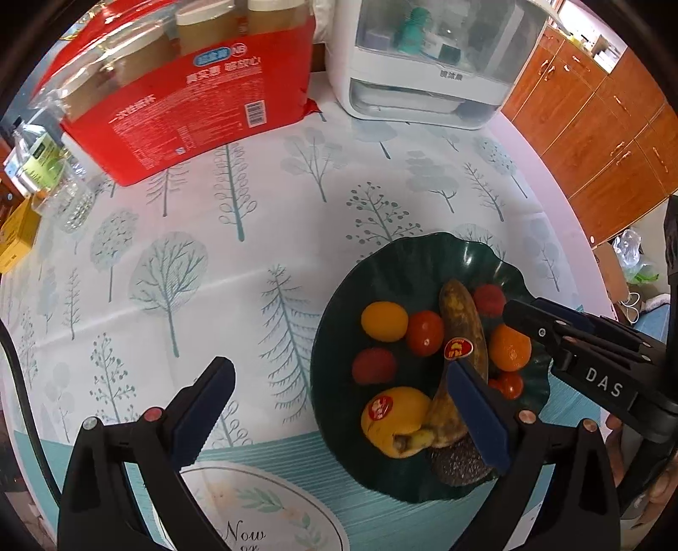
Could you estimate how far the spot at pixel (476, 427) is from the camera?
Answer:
Approx. 0.076 meters
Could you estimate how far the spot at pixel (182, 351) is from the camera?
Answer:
Approx. 0.199 meters
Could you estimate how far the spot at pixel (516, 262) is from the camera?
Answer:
Approx. 0.255 meters
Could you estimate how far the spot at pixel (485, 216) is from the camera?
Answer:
Approx. 0.269 meters
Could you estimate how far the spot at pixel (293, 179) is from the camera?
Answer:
Approx. 0.260 meters
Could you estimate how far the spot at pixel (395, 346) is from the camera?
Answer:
Approx. 0.208 meters
